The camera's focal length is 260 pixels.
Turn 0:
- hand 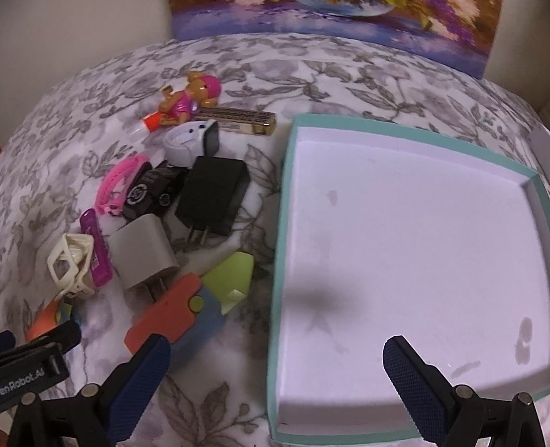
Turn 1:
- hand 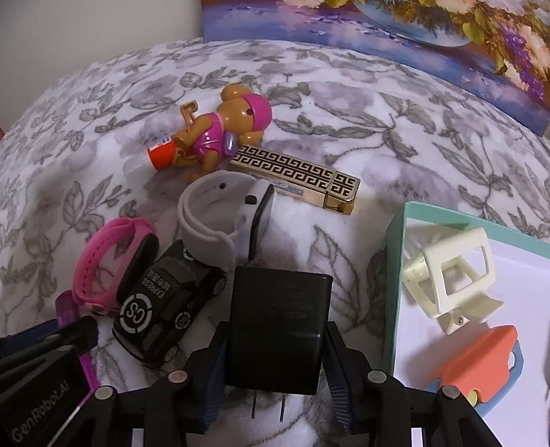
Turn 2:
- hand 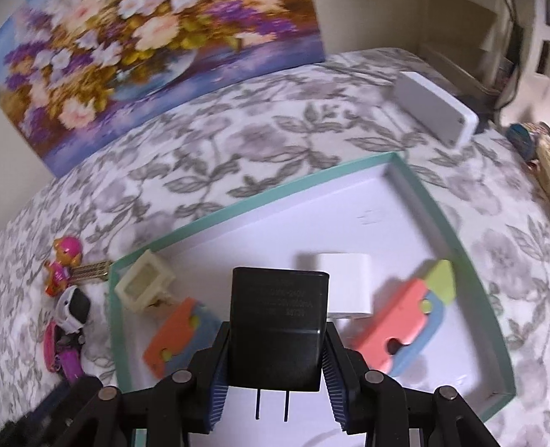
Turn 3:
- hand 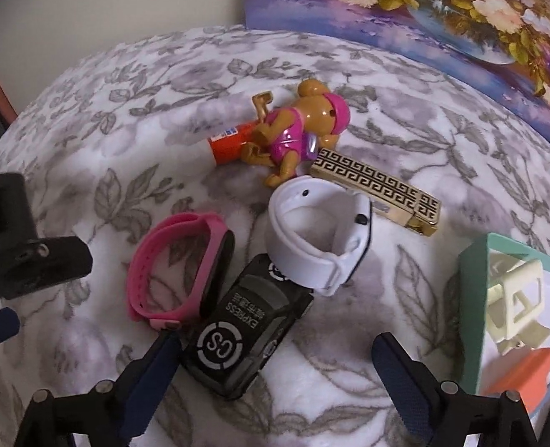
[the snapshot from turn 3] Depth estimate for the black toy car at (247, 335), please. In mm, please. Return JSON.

{"estimate_mm": 88}

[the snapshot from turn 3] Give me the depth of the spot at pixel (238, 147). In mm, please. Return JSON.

{"estimate_mm": 151}

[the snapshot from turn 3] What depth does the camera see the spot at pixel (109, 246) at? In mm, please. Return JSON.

{"estimate_mm": 138}

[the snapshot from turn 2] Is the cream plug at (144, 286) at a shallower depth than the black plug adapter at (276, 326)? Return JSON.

{"estimate": false}

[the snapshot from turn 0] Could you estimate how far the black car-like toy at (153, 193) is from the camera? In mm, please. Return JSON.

{"estimate_mm": 182}

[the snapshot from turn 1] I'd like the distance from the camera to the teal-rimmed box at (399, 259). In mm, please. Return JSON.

{"estimate_mm": 105}

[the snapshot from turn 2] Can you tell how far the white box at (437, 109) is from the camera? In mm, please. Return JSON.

{"estimate_mm": 230}

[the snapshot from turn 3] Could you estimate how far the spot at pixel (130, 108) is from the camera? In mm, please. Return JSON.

{"estimate_mm": 217}

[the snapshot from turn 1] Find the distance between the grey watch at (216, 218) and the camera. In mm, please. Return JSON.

{"estimate_mm": 151}

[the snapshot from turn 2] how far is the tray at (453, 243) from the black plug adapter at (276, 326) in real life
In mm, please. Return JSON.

{"estimate_mm": 155}

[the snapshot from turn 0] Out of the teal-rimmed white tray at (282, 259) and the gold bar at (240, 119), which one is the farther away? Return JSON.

{"estimate": "gold bar"}

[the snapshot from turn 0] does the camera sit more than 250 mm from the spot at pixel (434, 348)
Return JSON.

{"estimate": false}

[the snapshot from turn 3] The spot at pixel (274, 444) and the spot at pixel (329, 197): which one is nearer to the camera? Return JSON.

{"estimate": "spot at pixel (274, 444)"}

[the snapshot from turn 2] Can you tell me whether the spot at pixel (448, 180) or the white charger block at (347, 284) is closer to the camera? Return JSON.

{"estimate": "white charger block at (347, 284)"}

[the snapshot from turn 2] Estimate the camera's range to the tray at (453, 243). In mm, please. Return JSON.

{"estimate_mm": 162}

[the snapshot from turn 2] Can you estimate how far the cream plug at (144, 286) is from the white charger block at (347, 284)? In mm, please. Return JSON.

{"estimate_mm": 164}

